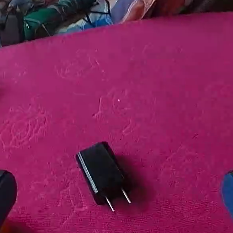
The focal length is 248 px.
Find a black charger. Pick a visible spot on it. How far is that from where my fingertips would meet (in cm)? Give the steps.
Where the fingertips would meet: at (120, 166), depth ≈ 12.9 cm
Black charger: at (103, 173), depth ≈ 17.3 cm
Forward = object depth − fingertip depth = 17.3 − 12.9 = 4.4 cm
Right of the fingertips ≈ -1.2 cm
Down from the fingertips ≈ 1.8 cm
Total distance = √(forward² + right² + down²) = √(4.4² + (-1.2)² + 1.8²) = 4.9 cm
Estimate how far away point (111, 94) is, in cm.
26.6
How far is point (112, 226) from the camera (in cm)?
15.9
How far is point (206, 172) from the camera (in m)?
0.177
